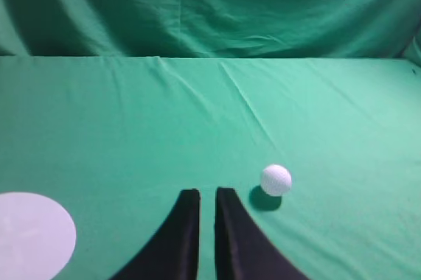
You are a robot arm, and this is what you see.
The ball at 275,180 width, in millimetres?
38 mm
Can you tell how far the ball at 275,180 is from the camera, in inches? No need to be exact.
18 in
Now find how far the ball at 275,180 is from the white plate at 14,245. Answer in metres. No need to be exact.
0.29 m
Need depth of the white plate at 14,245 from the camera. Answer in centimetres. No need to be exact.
36 cm
